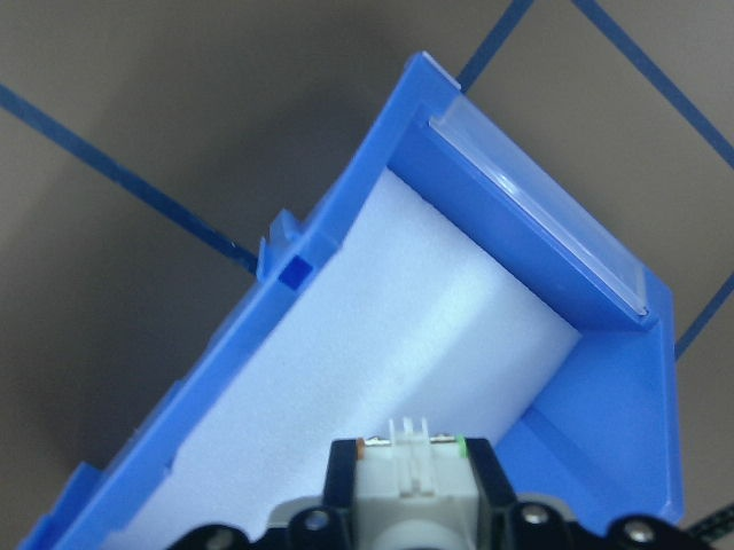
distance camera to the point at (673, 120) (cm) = 34.0
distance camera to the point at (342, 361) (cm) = 31.5
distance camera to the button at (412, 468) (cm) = 14.2
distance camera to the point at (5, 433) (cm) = 30.5
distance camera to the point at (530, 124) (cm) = 32.4
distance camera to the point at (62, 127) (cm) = 27.8
